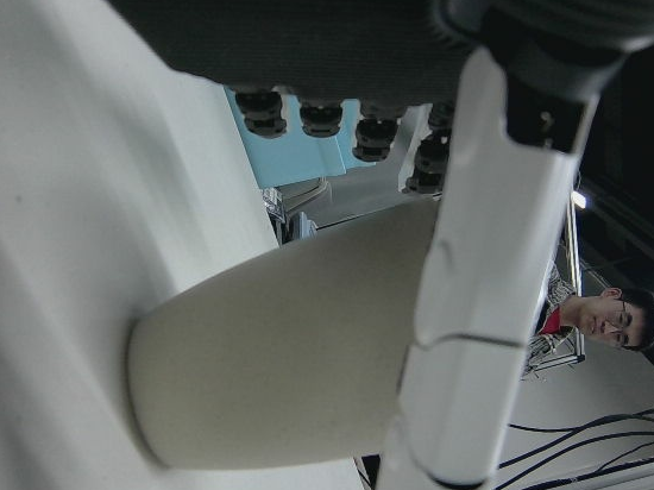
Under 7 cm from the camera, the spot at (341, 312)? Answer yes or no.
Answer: No
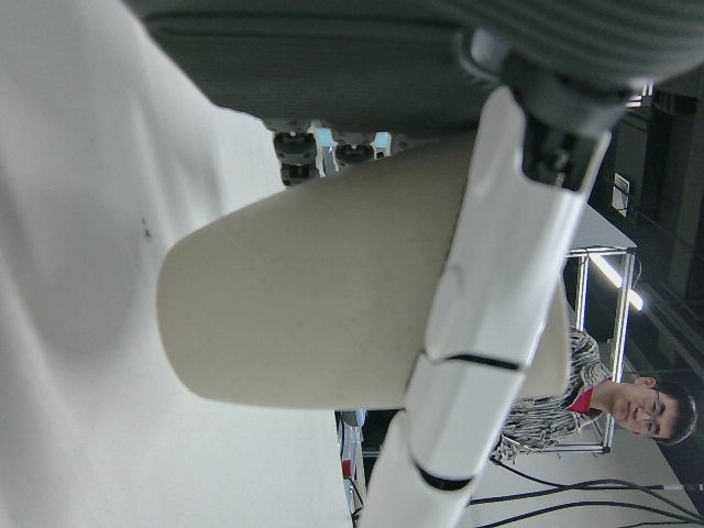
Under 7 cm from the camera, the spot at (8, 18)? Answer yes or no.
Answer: No
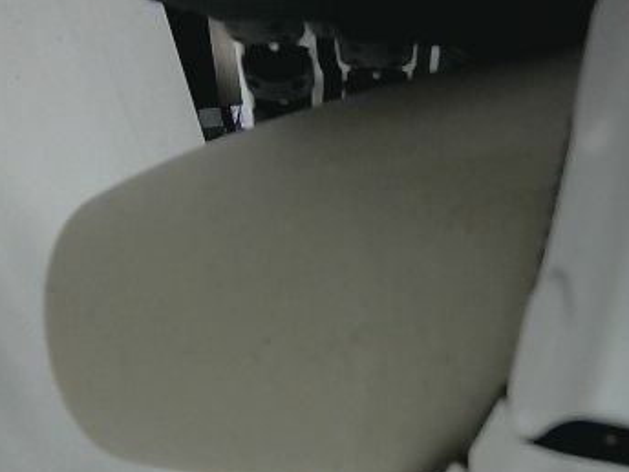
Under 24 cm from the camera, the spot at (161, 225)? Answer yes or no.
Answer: Yes
